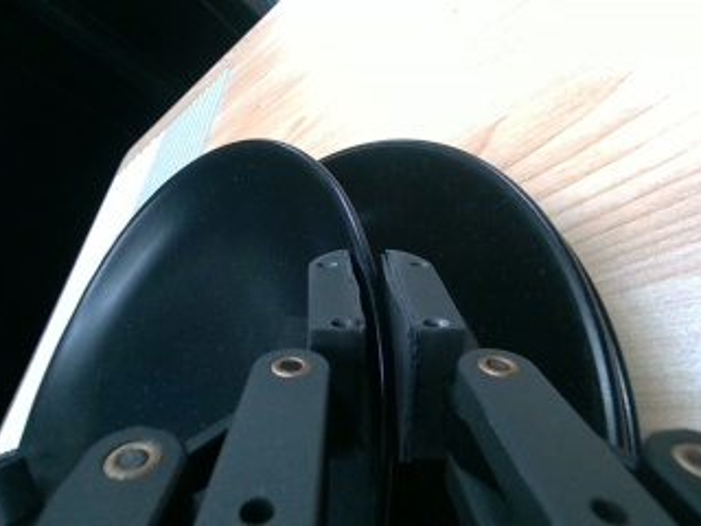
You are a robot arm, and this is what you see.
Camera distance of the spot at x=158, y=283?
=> About 21.7cm
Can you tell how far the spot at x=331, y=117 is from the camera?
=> About 29.5cm
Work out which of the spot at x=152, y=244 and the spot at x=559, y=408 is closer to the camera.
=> The spot at x=559, y=408
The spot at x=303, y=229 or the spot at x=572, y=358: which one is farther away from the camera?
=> The spot at x=303, y=229
